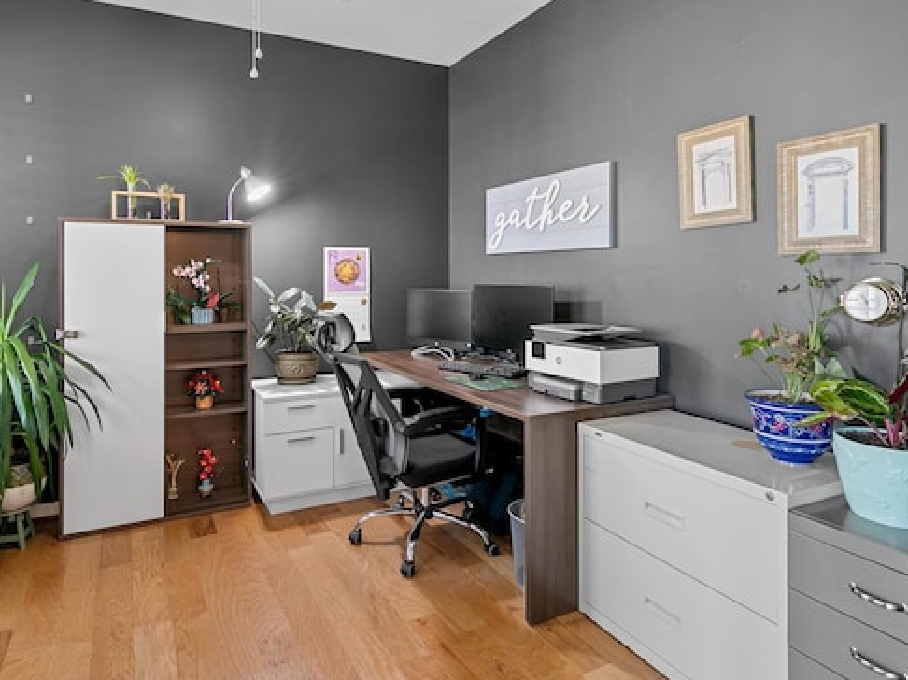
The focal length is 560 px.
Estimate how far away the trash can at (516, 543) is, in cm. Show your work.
Edge pixels: (518, 498), (520, 588)
Physical size ≈ 36.1 cm
Apparent size = sqrt((520 - 518)^2 + (588 - 498)^2) = 90 px
Depth = focal length * physical size / apparent size = 560 * 36.1 / 90 = 224.6 cm
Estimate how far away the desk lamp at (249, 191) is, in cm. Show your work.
Edge pixels: (259, 176), (229, 222)
Physical size ≈ 32.7 cm
Apparent size = sqrt((259 - 229)^2 + (222 - 176)^2) = 55 px
Depth = focal length * physical size / apparent size = 560 * 32.7 / 55 = 332.9 cm
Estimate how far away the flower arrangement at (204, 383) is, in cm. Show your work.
Edge pixels: (186, 383), (221, 383)
Physical size ≈ 20.0 cm
Apparent size = 221 - 186 = 35 px
Depth = focal length * physical size / apparent size = 560 * 20.0 / 35 = 320.0 cm
